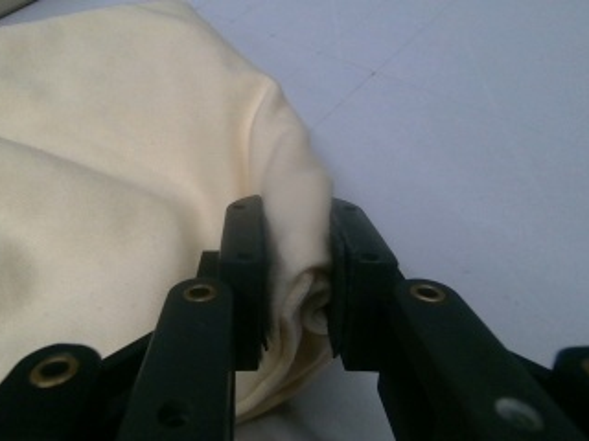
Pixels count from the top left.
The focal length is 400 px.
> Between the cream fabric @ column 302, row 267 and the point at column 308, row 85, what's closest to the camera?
cream fabric @ column 302, row 267
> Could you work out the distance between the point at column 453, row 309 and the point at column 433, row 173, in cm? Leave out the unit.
8.7
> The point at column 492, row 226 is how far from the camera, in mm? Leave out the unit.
132
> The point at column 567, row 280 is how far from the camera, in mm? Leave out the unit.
121
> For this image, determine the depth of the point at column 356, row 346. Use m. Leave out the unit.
0.080
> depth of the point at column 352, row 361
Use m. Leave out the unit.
0.081
